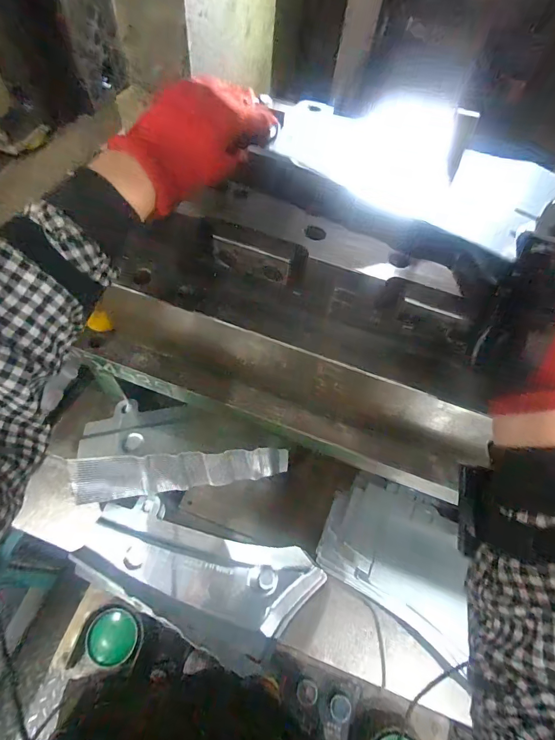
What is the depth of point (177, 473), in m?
0.501
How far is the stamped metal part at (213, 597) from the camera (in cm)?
52.2
